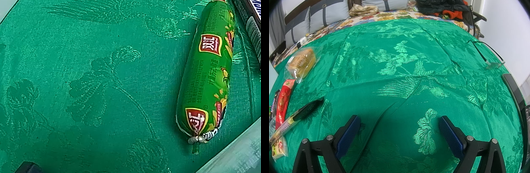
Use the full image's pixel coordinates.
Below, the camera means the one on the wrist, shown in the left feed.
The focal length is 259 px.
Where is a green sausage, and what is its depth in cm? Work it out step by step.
Position in the image: (207, 67)
Endpoints: (184, 66), (230, 75)
Span in pixels = √((230 − 184)² + (75 − 66)²) = 47 px
True span ≈ 2.4 cm
Distance = focal length × true span / span in pixels = 259 × 2.4 / 47 = 13.2 cm
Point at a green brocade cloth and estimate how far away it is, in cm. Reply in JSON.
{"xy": [106, 38], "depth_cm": 16.5}
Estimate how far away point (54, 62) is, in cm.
15.3
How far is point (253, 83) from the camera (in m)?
0.143
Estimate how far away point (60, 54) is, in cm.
15.7
